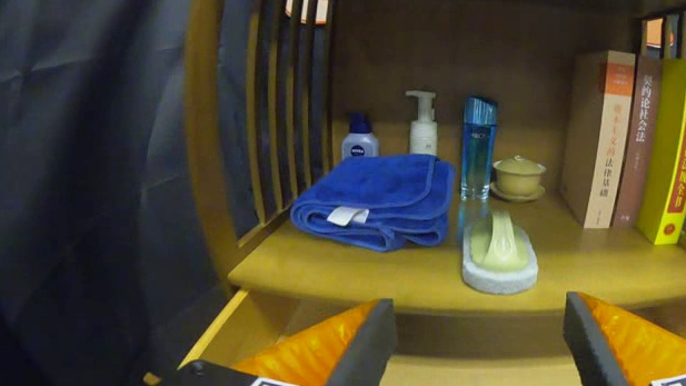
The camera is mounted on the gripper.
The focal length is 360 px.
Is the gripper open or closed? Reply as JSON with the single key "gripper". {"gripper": "open"}
How far does the camera sit from the small blue bottle at (359, 138)? roughly 59.9 cm
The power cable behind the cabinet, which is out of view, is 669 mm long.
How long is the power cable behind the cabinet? The power cable behind the cabinet is 669 mm long.
How far away does the white pump bottle at (423, 124) sit from the point where this was shot? roughly 56.6 cm
Find the depth of the lidded cup at (519, 176). roughly 49.6 cm
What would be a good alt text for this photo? A wooden shelf holds a folded blue towel, a scrubbing brush, bottles, a lidded cup and some books.
Hey, which is nearer the camera, the tall blue bottle at (478, 147) or the folded blue towel at (373, 199)? the folded blue towel
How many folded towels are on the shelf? There is one folded towel on the shelf.
